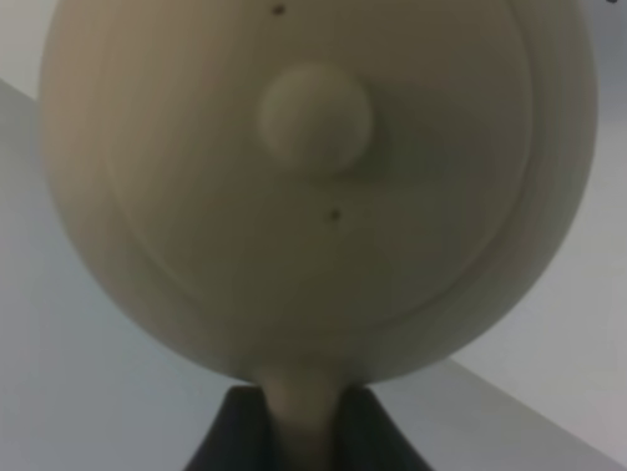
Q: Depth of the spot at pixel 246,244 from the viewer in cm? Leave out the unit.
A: 9.3
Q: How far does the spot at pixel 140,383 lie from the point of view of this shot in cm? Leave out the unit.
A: 33.1
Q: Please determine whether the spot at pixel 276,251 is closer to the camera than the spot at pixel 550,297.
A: Yes
